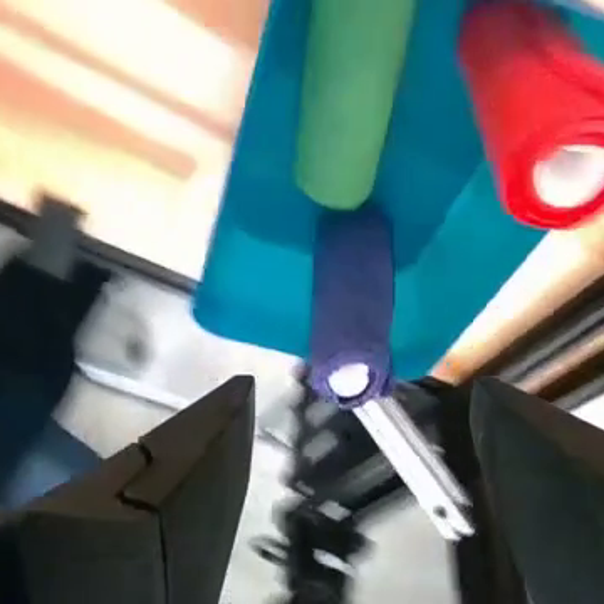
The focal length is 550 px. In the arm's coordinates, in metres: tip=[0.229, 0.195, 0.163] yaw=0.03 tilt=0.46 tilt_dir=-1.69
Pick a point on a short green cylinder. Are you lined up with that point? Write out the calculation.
Short green cylinder: pixel (346, 101)
Where the gripper would land: (369, 86)
Offset right in the image: about -0.008 m
Offset up in the image: about -0.006 m
Image right, in the arm's axes = (cos(yaw), sin(yaw)) = (cos(0.03), sin(0.03)) = (1.000, 0.030)
Image up, in the arm's axes = (-sin(yaw), cos(yaw)) = (-0.030, 1.000)
Move = offset right * image right + offset up * image up = -0.008 * (1.000, 0.030) + (-0.006) * (-0.030, 1.000) = (-0.008, -0.006) m
New position = tip + move = (0.229, 0.195) + (-0.008, -0.006) = (0.221, 0.189) m
Length of the move = sqrt((-0.008)^2 + (-0.006)^2) = 0.010 m
Lined up (within 0.02 m)? 0.010 < 0.02, so yes
